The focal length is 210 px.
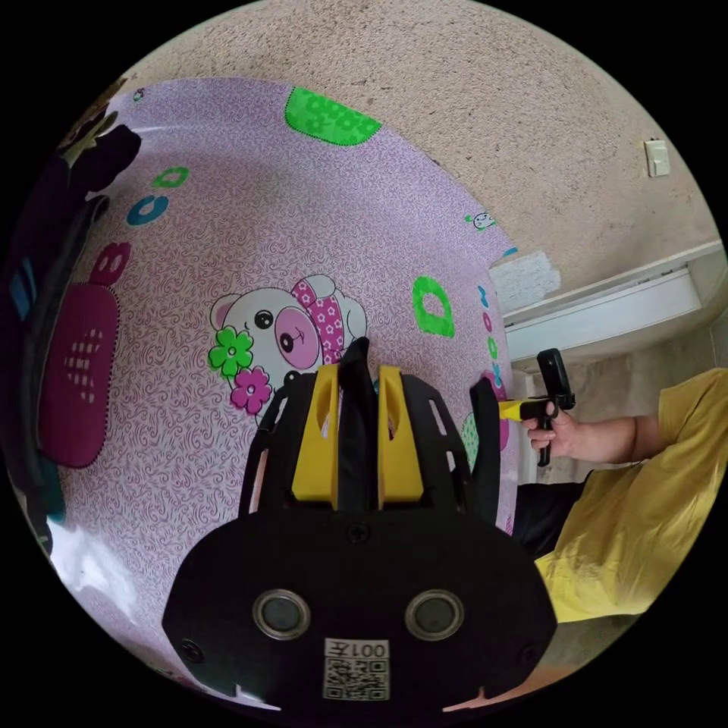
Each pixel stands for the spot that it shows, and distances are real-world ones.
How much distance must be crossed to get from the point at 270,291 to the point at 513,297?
645 millimetres

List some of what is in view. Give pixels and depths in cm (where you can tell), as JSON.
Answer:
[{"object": "ceiling", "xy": [492, 98]}, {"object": "light switch", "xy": [656, 158]}, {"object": "round table", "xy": [227, 227], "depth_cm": 12.2}, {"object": "black vest dress", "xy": [356, 425]}]

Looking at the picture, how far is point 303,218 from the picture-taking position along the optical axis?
0.162 metres

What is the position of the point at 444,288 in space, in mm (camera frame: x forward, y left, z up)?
(261, -103, 107)

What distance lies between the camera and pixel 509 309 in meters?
0.584

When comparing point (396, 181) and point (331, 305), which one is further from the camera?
point (396, 181)

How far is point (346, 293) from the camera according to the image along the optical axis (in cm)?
17.0

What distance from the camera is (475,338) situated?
0.276 m

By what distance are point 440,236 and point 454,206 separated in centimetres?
5.5

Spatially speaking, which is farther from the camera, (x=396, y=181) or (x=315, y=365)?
(x=396, y=181)

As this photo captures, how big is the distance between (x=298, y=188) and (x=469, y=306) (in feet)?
0.894

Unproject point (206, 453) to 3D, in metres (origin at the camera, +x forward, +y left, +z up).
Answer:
(0.093, 0.089, -0.046)

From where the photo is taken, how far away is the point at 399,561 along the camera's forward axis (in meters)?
0.040

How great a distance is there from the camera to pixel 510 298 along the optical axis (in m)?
0.526

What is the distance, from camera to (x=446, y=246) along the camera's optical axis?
30.3cm

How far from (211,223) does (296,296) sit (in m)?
0.096

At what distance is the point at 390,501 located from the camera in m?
0.061

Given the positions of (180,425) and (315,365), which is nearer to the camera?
(180,425)
